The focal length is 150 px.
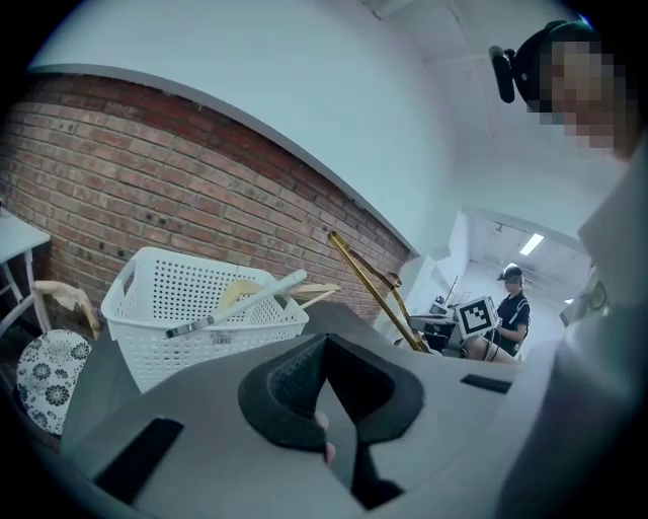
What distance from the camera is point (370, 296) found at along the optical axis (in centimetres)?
137.7

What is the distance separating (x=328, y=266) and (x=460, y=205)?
62.30 inches

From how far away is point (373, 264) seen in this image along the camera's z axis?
123.1 centimetres

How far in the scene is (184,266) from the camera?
0.997 ft

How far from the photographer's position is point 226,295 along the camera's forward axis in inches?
13.01

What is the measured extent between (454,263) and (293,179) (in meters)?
3.45

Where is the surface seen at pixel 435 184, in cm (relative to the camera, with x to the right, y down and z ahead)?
(105.8, -71.1, 120.4)

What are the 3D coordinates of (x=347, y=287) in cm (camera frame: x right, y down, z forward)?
(16.6, 21.8, 114.0)

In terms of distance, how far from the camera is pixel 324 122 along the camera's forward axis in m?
0.50

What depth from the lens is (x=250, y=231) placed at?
0.63m

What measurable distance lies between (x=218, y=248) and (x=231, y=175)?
12.12 inches

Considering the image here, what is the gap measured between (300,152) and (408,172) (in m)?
0.79

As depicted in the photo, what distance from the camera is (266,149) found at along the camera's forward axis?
1.796ft

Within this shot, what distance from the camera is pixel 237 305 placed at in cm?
22.2

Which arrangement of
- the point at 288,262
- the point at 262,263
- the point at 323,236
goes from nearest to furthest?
1. the point at 262,263
2. the point at 288,262
3. the point at 323,236

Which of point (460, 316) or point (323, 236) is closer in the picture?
point (460, 316)

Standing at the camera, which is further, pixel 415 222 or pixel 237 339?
pixel 415 222

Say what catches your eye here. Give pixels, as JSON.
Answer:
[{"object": "person", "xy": [511, 305]}]
